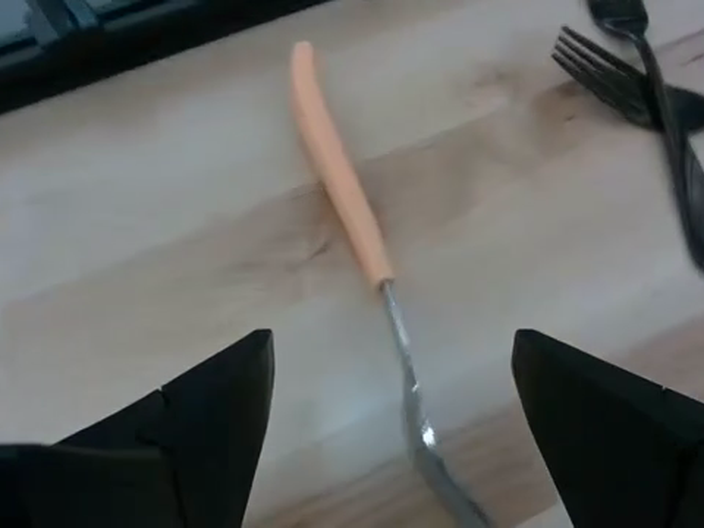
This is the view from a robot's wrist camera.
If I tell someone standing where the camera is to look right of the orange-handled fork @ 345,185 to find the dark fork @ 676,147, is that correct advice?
yes
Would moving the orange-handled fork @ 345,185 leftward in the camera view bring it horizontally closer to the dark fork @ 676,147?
no
